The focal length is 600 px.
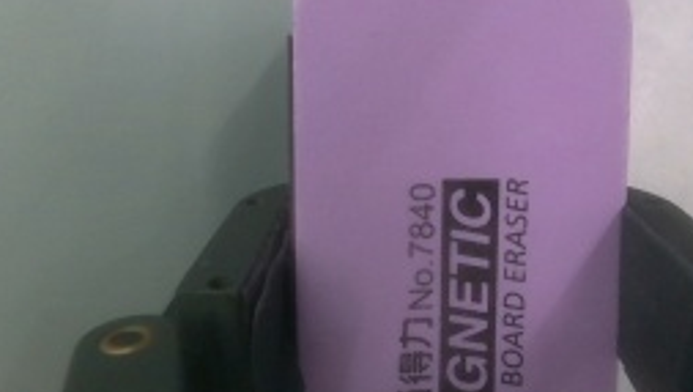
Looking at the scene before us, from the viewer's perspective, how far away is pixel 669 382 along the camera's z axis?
71mm

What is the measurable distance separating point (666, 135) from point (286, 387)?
7.42 inches

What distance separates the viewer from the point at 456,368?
77mm

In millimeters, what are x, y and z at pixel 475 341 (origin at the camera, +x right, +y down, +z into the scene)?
(17, 19, 77)

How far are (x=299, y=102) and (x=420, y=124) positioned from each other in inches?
0.64

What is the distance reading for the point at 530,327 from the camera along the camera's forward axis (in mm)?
78

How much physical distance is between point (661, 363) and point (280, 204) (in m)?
0.057

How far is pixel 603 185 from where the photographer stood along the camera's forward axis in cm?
8.0

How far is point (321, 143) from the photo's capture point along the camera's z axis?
0.261ft

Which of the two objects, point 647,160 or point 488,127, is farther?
point 647,160

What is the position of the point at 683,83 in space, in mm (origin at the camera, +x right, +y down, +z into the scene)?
(131, -44, 220)

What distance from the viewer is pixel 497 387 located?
78mm

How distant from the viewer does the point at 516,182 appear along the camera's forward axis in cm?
7.9

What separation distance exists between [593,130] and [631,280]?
0.070 ft

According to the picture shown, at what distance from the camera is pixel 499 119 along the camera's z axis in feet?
0.261

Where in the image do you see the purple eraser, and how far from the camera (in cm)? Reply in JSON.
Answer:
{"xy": [461, 234], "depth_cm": 7.8}

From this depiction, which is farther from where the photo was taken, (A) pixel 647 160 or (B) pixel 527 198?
(A) pixel 647 160
